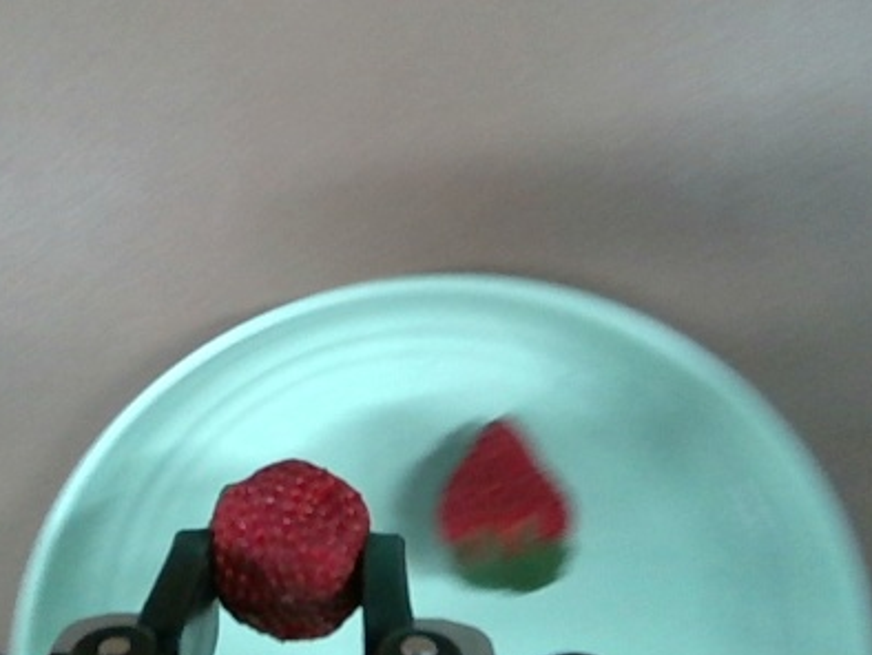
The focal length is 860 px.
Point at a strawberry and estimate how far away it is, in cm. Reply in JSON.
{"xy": [286, 525], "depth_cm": 15.0}
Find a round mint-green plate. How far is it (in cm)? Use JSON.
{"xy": [715, 578], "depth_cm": 20.9}
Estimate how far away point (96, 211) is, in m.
0.216
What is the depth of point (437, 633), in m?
0.121
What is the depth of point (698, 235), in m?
0.215
